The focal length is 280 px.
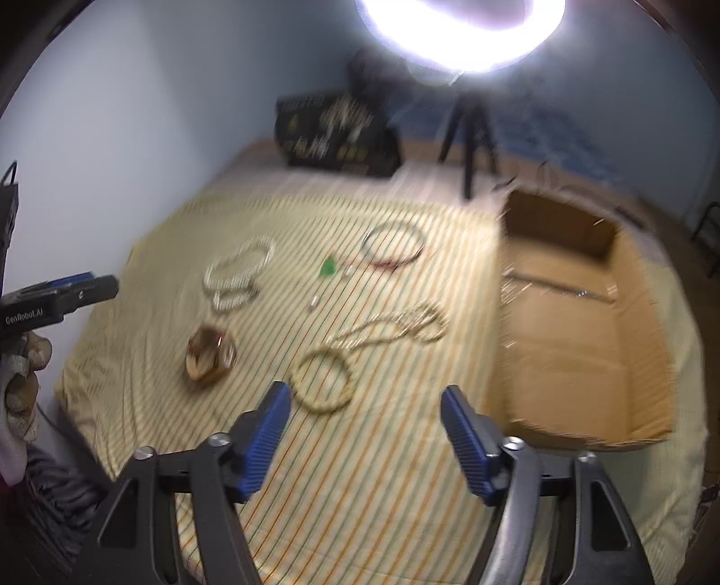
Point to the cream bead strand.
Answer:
[324, 378]

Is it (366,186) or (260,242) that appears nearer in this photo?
(260,242)

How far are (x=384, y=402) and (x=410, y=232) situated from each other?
0.206 m

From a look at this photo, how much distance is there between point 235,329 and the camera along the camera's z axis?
0.275 meters

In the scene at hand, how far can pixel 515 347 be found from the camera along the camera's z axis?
0.215m

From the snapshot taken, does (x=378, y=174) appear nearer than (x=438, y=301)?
No

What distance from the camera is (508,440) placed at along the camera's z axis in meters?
0.072

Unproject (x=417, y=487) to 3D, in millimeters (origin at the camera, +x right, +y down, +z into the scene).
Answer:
(40, 127, 171)

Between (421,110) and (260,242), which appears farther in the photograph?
(421,110)

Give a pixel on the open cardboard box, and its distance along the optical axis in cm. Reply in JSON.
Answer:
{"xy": [581, 324], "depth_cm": 21.6}

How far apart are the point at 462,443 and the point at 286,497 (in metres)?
0.166

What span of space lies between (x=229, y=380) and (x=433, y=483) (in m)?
0.203

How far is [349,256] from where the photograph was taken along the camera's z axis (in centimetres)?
31.2

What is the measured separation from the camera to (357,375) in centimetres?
22.9

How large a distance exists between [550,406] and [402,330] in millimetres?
150

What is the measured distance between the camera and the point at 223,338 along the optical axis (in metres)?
0.251

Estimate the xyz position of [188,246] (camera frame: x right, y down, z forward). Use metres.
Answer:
(-0.282, -0.107, 0.376)

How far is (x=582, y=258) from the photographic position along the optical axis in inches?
10.21

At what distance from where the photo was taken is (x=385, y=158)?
0.384m
